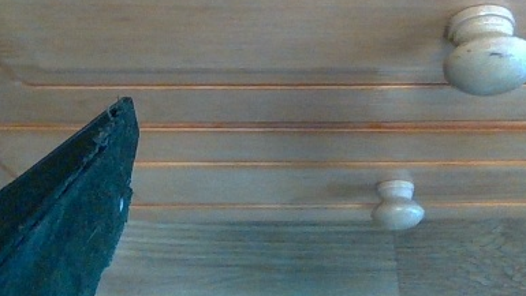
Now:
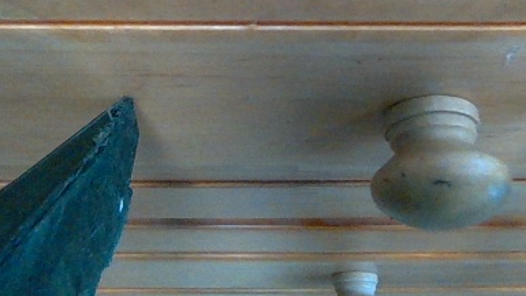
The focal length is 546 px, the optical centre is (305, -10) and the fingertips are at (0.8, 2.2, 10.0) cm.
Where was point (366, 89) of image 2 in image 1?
[440, 0]
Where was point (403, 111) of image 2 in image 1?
[463, 16]
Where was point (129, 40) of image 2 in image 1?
out of view
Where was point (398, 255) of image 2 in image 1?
[431, 163]
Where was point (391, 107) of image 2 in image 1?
[454, 14]
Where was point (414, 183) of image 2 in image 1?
[476, 56]
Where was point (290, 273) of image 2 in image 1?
[343, 183]
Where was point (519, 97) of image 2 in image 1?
out of view
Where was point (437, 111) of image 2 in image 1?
[487, 14]
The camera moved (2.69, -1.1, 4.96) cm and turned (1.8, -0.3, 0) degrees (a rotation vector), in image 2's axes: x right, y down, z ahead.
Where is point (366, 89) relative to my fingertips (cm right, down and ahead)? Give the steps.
Match in image 1: (440, 0)
Lens distortion: small
Without the rotation = (440, 0) rotated by (-1.8, 0.3, 0) degrees = (443, 17)
Shift in x = 443 - 366 = 77 px
Pixels from centre = 443 - 305 = 138 px
Depth = (focal length * move right - pixels from centre * move ahead) / shift = (546 * 2.69 - 138 * 4.96) / 77 = (1468.74 - 684.48) / 77 = 784.26 / 77 = 10.2 cm
Right of the camera = (x - centre x) * depth / focal length = (366 - 305) * 10.2 / 546 = 1.1 cm
Down from the camera = (y - centre y) * depth / focal length = (89 - (-10)) * 10.2 / 546 = 1.8 cm
From the fingertips = (right, down, depth) - fingertips = (1.1, 1.8, 10.2) - (0.8, 2.2, 10.0) = (0.3, -0.4, 0.2) cm
Between the fingers? yes
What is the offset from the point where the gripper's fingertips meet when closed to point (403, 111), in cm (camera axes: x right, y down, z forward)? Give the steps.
Match in image 1: (463, 16)
Lens distortion: small
Without the rotation = (463, 16) rotated by (-1.8, 0.3, 0) degrees = (466, 33)
Shift in y = 33 - 111 = -78 px
Pixels from centre = 33 - (-10) = 43 px
Depth = (focal length * move down - pixels from centre * move ahead) / shift = (546 * (-1.1) - 43 * 4.96) / (-78) = (-600.6 - 213.28) / (-78) = -813.88 / (-78) = 10.4 cm
Right of the camera = (x - centre x) * depth / focal length = (403 - 305) * 10.4 / 546 = 1.9 cm
Down from the camera = (y - centre y) * depth / focal length = (111 - (-10)) * 10.4 / 546 = 2.3 cm
From the fingertips = (right, down, depth) - fingertips = (1.9, 2.3, 10.4) - (0.8, 2.2, 10.0) = (1.1, 0.1, 0.4) cm
Between the fingers? yes
